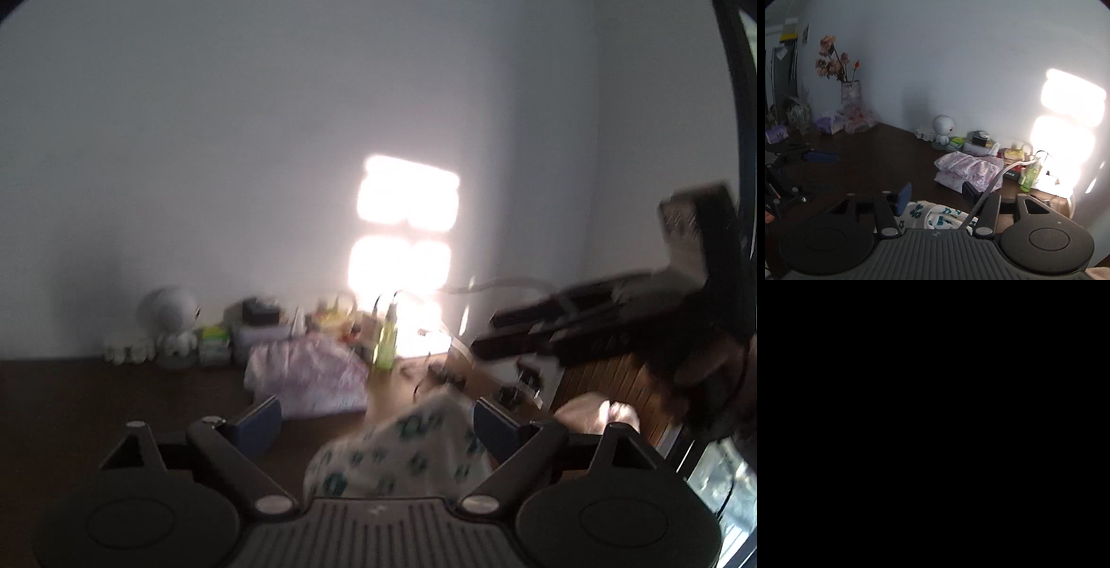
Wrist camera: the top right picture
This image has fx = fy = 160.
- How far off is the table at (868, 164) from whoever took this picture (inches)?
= 20.9
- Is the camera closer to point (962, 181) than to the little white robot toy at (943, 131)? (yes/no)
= Yes.
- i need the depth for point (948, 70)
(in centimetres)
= 57.3
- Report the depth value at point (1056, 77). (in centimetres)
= 38.0
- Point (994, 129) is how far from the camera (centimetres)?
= 57.2
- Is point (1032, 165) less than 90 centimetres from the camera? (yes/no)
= Yes.
